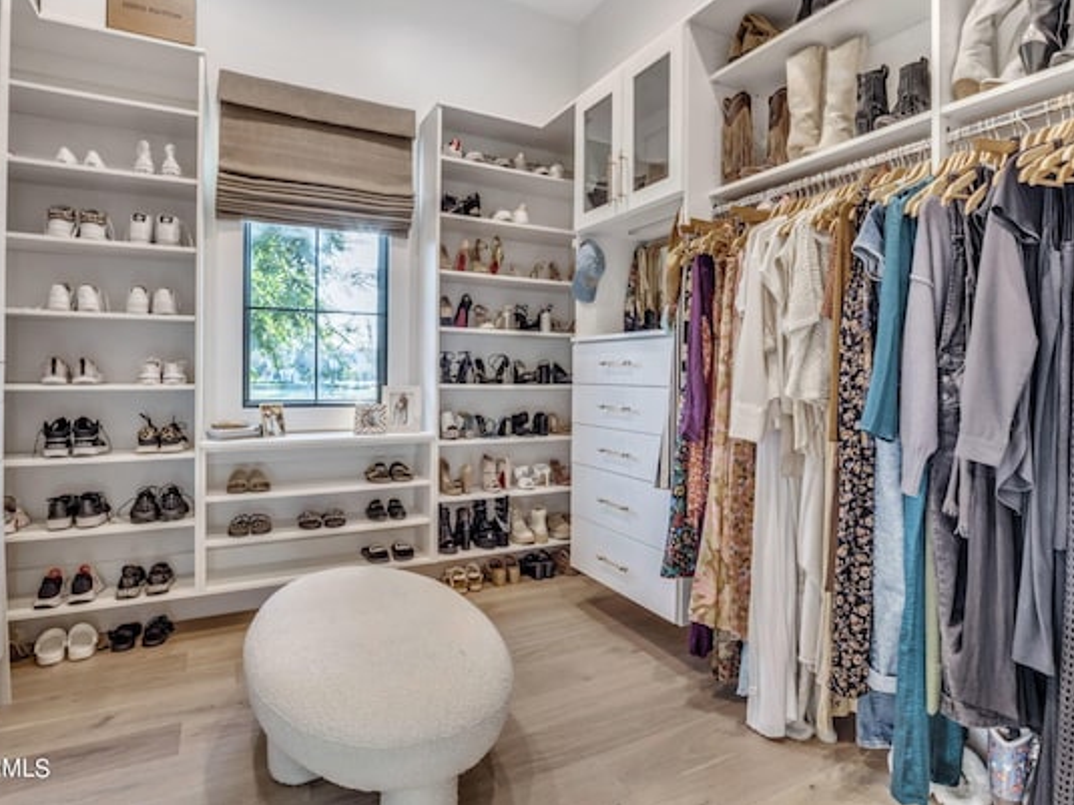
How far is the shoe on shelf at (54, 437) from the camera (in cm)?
236.9
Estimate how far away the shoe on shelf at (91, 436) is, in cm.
242.8
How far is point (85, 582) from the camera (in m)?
2.391
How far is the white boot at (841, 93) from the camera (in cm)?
192.8
